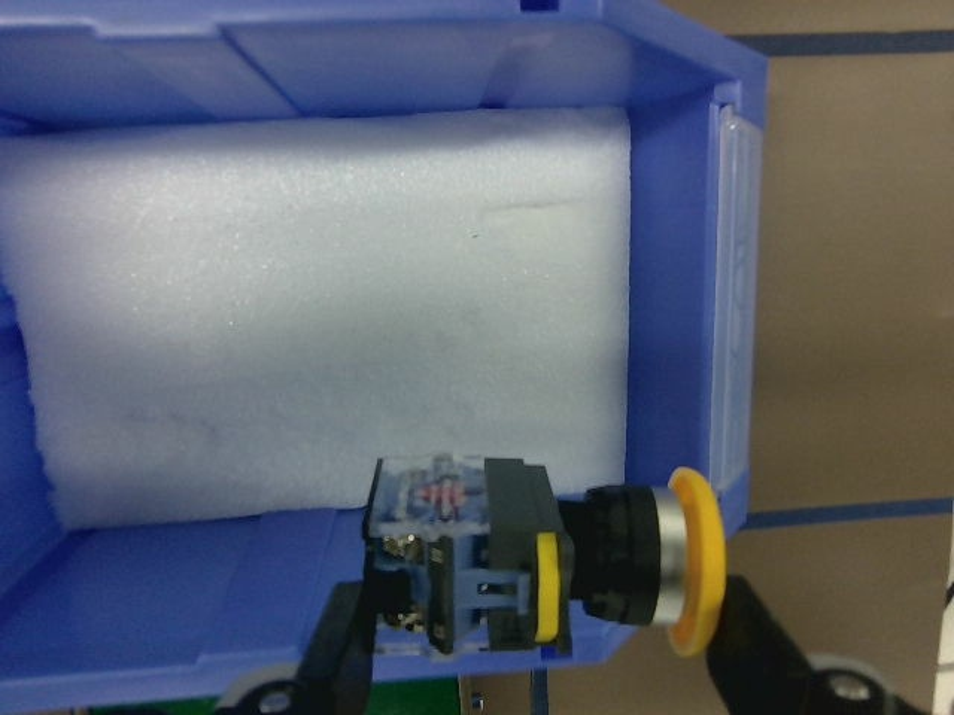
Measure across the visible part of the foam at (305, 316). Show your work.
Actual span ≈ 25.4 cm
Opposite edges: (22, 332), (626, 299)
Span in pixels = √((626 - 22)² + (332 - 299)²) = 605 px
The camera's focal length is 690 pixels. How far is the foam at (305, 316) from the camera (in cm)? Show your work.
Depth = focal length · actual span / span in pixels = 690 · 25.4 / 605 = 29.0 cm
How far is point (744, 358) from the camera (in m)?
0.288
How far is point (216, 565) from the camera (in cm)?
26.9
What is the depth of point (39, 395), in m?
0.286
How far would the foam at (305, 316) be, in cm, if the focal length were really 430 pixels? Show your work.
Depth = focal length · actual span / span in pixels = 430 · 25.4 / 605 = 18.1 cm
